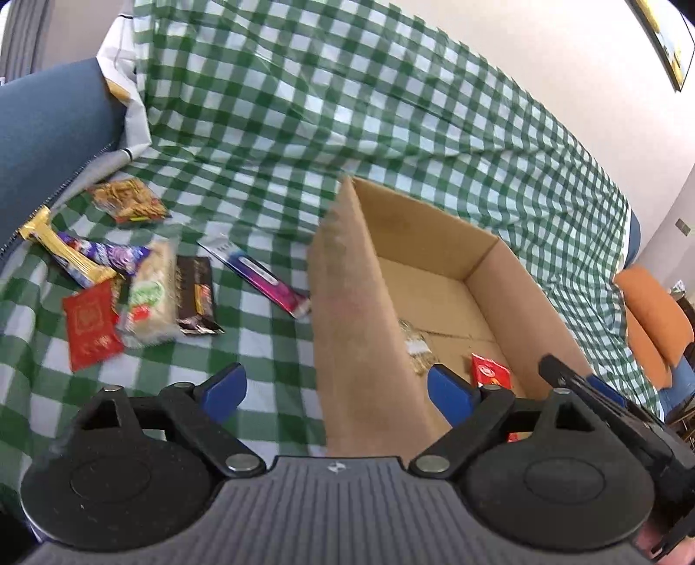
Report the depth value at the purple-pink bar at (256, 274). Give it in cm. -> 37.1
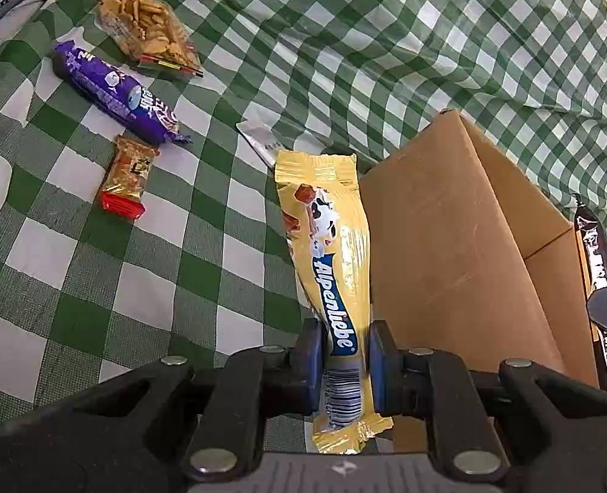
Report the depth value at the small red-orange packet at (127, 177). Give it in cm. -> 24.3
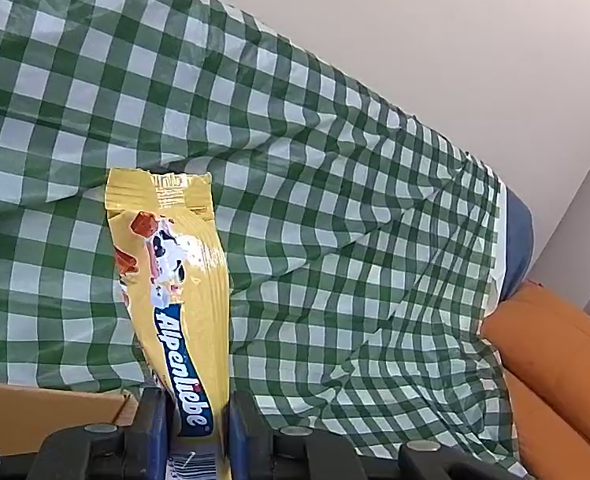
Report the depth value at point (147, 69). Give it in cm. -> 62.8
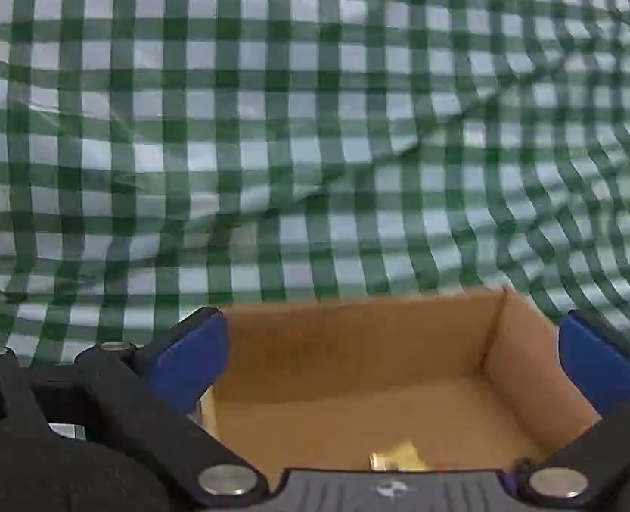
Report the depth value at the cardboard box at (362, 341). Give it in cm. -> 46.8
